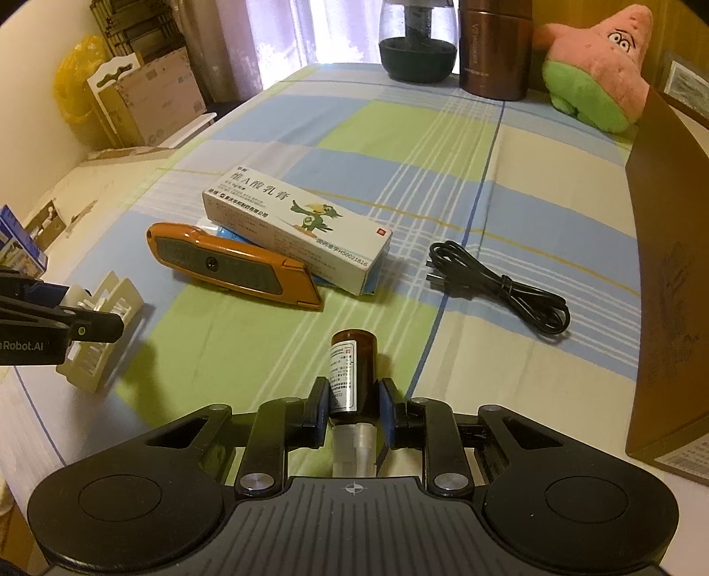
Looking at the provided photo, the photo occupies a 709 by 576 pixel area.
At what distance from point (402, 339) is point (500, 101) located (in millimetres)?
415

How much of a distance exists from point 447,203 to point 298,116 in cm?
25.3

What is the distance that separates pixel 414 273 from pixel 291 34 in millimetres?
1654

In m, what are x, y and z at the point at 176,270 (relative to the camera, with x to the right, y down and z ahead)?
(-0.142, -0.030, 0.239)

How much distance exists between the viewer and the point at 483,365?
0.172m

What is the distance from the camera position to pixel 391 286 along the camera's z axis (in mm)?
210

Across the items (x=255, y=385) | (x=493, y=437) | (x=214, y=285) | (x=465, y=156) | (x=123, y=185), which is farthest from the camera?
(x=123, y=185)

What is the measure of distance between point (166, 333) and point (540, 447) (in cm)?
22.5

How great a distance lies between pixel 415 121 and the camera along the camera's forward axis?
0.342 metres

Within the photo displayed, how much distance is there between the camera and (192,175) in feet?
1.062

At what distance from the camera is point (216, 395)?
0.583 ft

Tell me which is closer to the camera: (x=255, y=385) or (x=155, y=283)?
(x=255, y=385)

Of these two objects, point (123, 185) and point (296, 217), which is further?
point (123, 185)

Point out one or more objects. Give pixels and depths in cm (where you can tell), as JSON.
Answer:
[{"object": "brown bottle", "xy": [352, 377], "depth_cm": 13.3}, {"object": "white carton", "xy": [297, 231], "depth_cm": 19.0}, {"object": "coiled black cable", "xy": [500, 288]}, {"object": "orange knife", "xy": [234, 265], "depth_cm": 20.0}, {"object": "brown box", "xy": [665, 265]}]

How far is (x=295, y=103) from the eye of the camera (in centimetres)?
40.8

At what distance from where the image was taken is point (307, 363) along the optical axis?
0.607 ft

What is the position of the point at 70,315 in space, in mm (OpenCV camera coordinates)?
(-148, 4, 127)

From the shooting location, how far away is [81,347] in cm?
16.0
